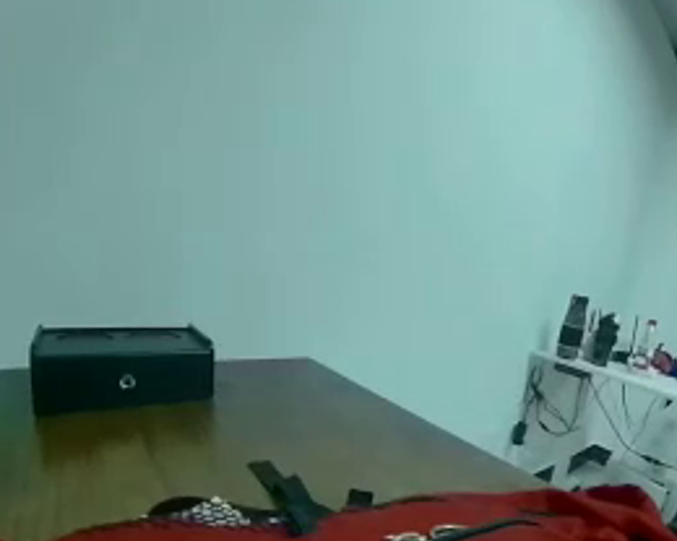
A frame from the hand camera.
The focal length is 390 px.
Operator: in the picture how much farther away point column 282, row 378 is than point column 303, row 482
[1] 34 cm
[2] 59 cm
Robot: 1
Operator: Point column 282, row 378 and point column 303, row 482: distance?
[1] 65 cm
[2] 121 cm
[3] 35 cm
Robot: 3
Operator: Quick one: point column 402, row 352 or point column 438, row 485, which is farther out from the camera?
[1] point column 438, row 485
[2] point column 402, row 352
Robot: 2
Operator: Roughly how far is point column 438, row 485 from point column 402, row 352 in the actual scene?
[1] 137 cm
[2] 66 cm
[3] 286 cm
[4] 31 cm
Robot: 2
